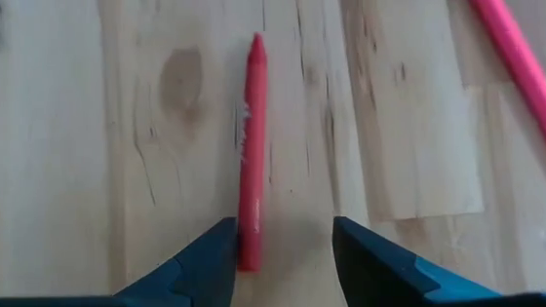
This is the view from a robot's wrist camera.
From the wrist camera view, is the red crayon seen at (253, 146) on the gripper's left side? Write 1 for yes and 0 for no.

1

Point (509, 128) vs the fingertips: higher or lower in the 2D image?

Higher

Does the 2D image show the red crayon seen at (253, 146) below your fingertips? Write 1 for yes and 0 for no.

0

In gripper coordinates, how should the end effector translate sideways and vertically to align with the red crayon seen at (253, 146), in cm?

Left 1.3 cm / up 2.5 cm

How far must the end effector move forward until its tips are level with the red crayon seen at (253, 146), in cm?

About 1.5 cm

